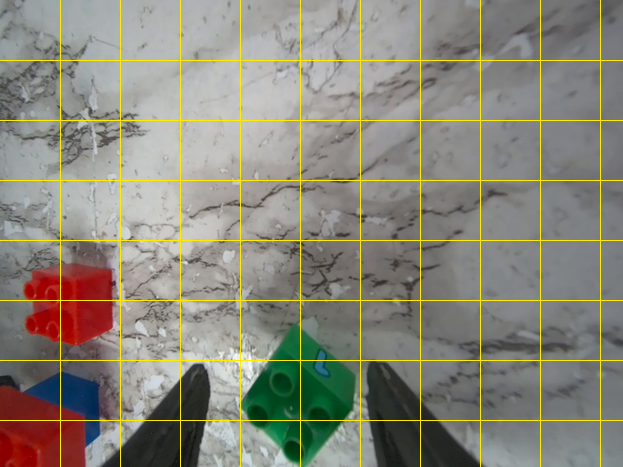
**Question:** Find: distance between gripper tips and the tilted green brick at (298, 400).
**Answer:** about 1.0cm

